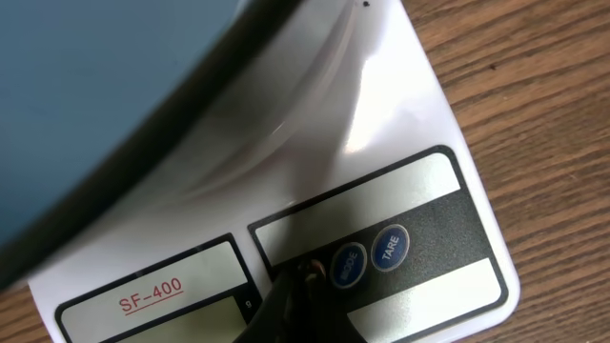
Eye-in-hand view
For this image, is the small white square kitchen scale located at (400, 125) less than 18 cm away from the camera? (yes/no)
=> yes
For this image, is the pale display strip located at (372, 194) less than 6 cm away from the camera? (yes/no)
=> no
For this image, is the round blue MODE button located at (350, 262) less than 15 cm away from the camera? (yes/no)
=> yes
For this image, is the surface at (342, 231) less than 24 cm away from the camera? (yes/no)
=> yes
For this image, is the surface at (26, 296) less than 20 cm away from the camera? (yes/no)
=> yes
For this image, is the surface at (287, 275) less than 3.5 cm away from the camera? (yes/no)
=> no
